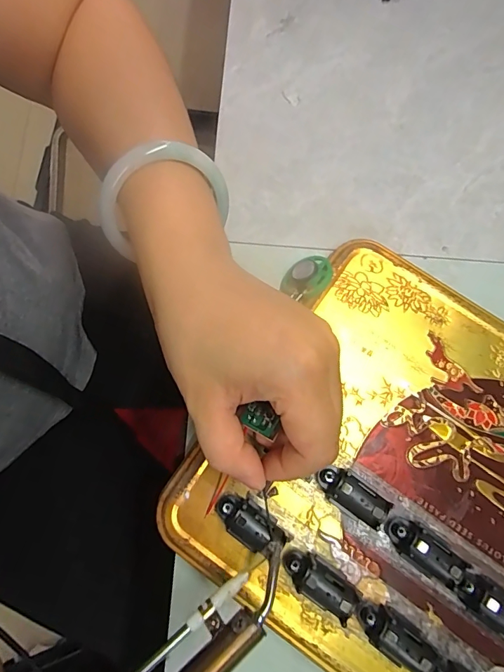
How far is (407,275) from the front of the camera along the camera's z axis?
9.14 inches

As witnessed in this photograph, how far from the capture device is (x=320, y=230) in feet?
0.823

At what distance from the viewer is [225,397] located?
0.543 feet

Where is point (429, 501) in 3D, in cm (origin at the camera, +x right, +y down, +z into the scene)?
(8.6, 8.0, 20.3)

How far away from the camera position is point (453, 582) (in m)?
0.184

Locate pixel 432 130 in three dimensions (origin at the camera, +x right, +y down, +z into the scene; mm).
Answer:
(115, -132, 272)

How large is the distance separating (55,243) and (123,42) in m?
0.190

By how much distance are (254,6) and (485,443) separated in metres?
0.314

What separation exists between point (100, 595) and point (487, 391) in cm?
31.1

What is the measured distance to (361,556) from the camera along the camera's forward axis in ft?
0.643

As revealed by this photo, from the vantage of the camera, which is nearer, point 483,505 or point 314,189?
point 483,505

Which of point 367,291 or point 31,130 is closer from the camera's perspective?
point 367,291

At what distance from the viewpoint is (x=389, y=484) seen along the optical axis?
0.204 metres

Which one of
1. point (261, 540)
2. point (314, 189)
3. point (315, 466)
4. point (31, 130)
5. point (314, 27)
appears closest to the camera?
point (315, 466)

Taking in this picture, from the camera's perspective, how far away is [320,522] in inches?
7.84

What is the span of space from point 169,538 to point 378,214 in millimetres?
215

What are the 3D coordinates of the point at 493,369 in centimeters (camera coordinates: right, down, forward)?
(12.6, 1.8, 22.1)

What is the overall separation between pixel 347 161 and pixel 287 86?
0.066 m

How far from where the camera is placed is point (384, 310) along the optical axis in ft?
0.748

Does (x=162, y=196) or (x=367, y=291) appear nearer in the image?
(x=162, y=196)

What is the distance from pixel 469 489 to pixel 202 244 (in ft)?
0.575

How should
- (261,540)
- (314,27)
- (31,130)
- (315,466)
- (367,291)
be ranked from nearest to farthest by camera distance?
(315,466) → (261,540) → (367,291) → (314,27) → (31,130)

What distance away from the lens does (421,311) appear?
228 mm
